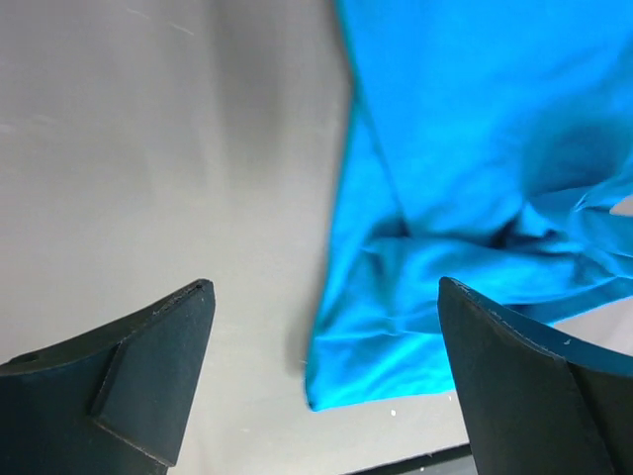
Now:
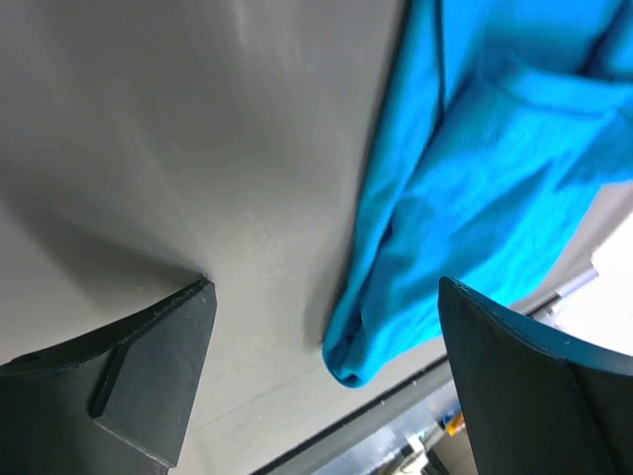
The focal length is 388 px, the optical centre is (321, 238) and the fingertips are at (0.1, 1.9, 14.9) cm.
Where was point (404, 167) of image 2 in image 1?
[360, 221]
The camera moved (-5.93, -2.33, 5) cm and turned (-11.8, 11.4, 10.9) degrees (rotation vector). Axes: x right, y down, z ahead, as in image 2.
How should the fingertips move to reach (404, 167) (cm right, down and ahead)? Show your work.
In image 1: (360, 221)
Lens distortion: small
Without the rotation = (360, 221) rotated by (11.8, -11.4, -10.9) degrees = (271, 139)
Shift in x = 271 - 404 = -133 px
Pixels from centre = 271 - 321 = -50 px
Depth = (focal length * move right - pixels from centre * move ahead) / shift = (388 * (-5.93) - (-50) * 5) / (-133) = (-2300.84 - (-250)) / (-133) = -2050.84 / (-133) = 15.4 cm
Right of the camera = (x - centre x) * depth / focal length = (404 - 321) * 15.4 / 388 = 3.3 cm
Down from the camera = (y - centre y) * depth / focal length = (167 - 238) * 15.4 / 388 = -2.8 cm
Offset = (right, down, depth) - fingertips = (3.3, -2.8, 15.4) - (0.1, 1.9, 14.9) = (3.2, -4.7, 0.5) cm
Between the fingers? no
